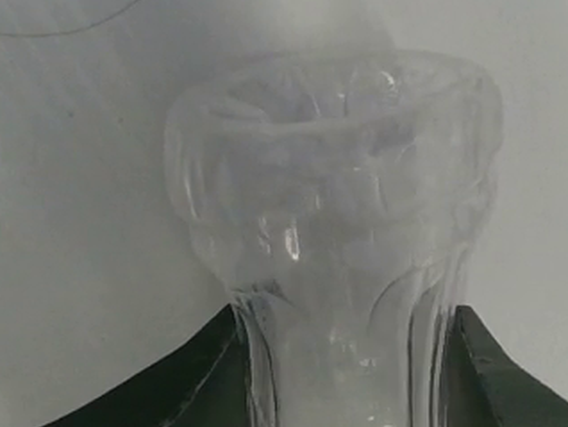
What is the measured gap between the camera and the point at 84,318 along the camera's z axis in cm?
16.1

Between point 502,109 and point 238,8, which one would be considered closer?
point 238,8

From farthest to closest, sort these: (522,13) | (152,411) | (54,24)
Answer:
(522,13) → (54,24) → (152,411)

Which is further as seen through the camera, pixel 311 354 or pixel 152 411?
pixel 311 354

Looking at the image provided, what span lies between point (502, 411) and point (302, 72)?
0.092 meters

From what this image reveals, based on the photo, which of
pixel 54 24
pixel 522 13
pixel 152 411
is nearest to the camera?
pixel 152 411

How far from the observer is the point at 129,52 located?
0.148 m

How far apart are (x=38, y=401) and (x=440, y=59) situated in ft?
0.394

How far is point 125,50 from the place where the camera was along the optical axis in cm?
14.8

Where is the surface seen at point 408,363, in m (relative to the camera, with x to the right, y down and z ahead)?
(0.030, 0.037, 0.168)

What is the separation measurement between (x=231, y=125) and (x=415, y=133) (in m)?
0.042

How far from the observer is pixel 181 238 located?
161mm

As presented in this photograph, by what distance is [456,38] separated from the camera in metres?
0.164

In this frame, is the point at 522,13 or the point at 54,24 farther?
the point at 522,13

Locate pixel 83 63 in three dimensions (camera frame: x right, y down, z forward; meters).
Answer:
(-0.039, -0.030, 0.147)

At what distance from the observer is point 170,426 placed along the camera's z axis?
82 mm

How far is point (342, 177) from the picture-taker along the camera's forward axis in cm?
15.3

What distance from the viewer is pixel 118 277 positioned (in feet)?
0.527

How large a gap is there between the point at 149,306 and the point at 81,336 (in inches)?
0.62

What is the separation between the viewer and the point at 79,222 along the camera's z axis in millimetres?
155

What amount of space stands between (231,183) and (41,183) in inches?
1.49

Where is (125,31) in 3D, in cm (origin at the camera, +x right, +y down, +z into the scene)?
(-3.1, -3.6, 14.7)

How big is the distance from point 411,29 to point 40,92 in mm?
80
